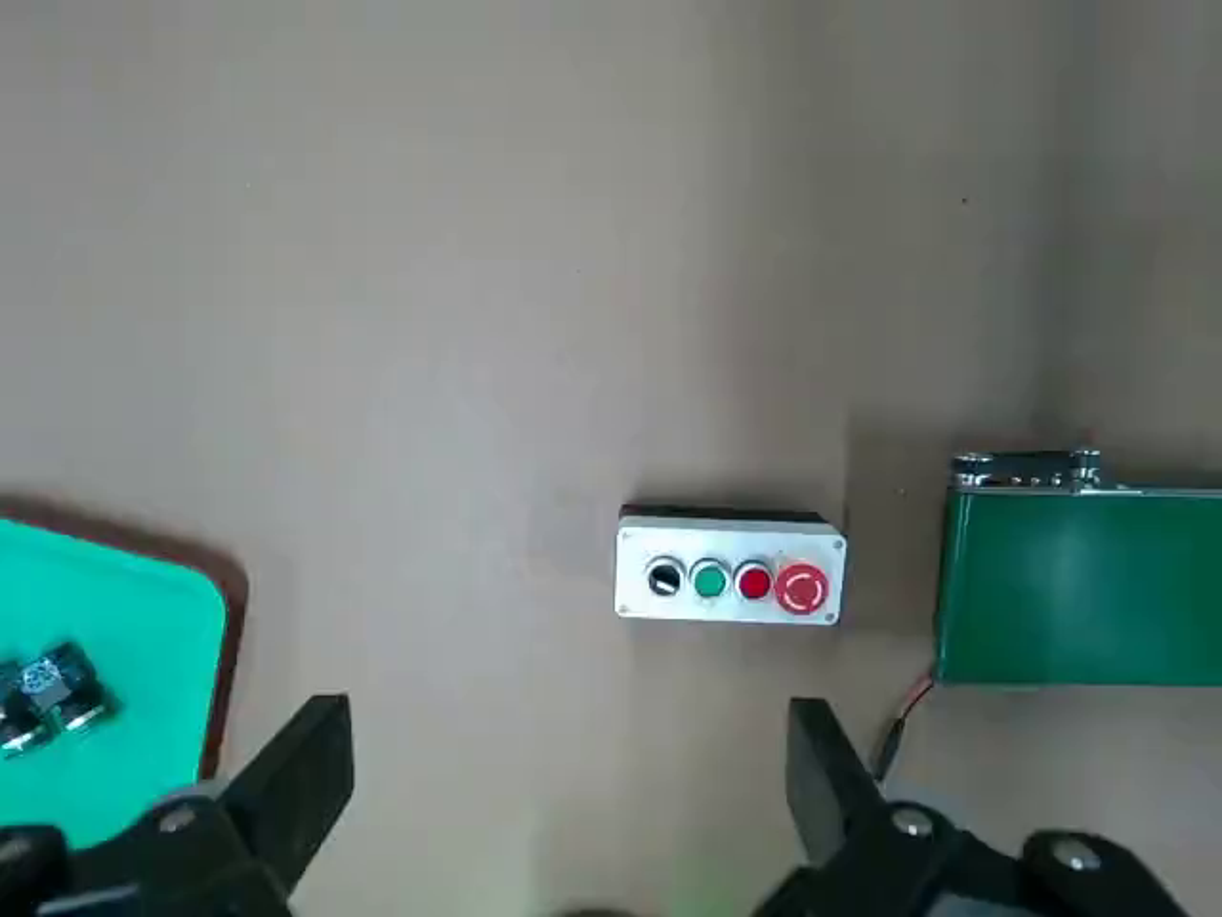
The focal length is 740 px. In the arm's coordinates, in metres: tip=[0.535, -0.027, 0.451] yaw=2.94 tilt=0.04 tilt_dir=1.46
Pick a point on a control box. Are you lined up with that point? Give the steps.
Control box: pixel (690, 564)
Going straight down, the gripper lands at: (611, 437)
Gap right in the picture ≈ 0.059 m
Gap up in the picture ≈ -0.087 m
Picture right, in the arm's axes = (cos(yaw), sin(yaw)) = (cos(2.94), sin(2.94)) = (-0.980, 0.200)
Picture up, in the arm's axes = (-sin(yaw), cos(yaw)) = (-0.200, -0.980)
Move = gap right · picture right + gap up · picture up = 0.059 · (-0.980, 0.200) + (-0.087) · (-0.200, -0.980) = (-0.040, 0.097) m
Target = tip + move = (0.535, -0.027) + (-0.040, 0.097) = (0.495, 0.070) m
Length of the move = √((-0.040)² + 0.097²) = 0.105 m
Lined up (within 0.02 m)? 0.105 ≥ 0.02, so no
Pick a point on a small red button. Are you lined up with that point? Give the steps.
Small red button: pixel (804, 587)
Going straight down, the gripper lands at: (611, 437)
Gap right in the picture ≈ 0.141 m
Gap up in the picture ≈ -0.100 m
Picture right, in the arm's axes = (cos(yaw), sin(yaw)) = (cos(2.94), sin(2.94)) = (-0.980, 0.200)
Picture up, in the arm's axes = (-sin(yaw), cos(yaw)) = (-0.200, -0.980)
Move = gap right · picture right + gap up · picture up = 0.141 · (-0.980, 0.200) + (-0.100) · (-0.200, -0.980) = (-0.118, 0.126) m
Target = tip + move = (0.535, -0.027) + (-0.118, 0.126) = (0.417, 0.099) m
Length of the move = √((-0.118)² + 0.126²) = 0.173 m
Lined up (within 0.02 m)? 0.173 ≥ 0.02, so no
